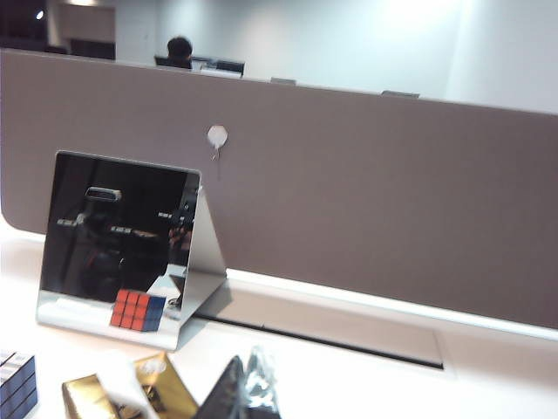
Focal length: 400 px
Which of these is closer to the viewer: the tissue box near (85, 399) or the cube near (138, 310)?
the tissue box
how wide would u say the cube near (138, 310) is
6.4 centimetres
